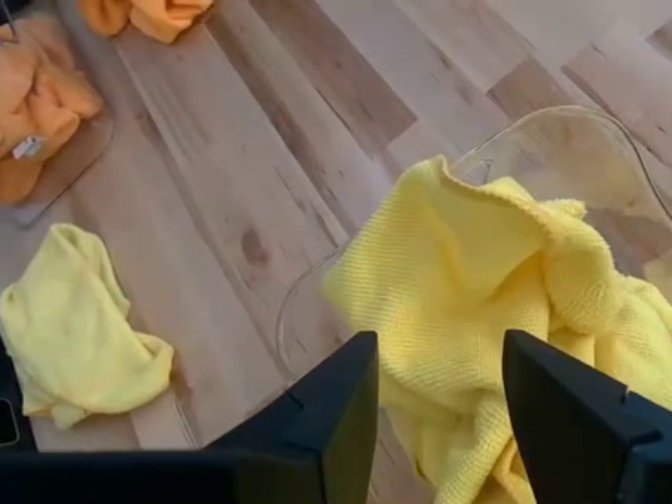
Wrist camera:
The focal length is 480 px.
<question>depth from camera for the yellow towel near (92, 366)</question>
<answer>About 359 mm</answer>
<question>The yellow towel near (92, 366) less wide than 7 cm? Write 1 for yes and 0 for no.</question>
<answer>0</answer>
